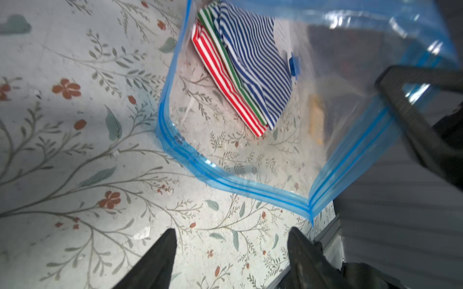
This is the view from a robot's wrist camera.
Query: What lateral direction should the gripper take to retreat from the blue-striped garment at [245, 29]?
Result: left
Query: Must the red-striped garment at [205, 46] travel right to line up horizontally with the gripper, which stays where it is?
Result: yes
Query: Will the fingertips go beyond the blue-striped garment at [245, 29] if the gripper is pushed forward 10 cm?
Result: no
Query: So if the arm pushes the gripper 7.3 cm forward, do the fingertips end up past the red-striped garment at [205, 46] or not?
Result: no
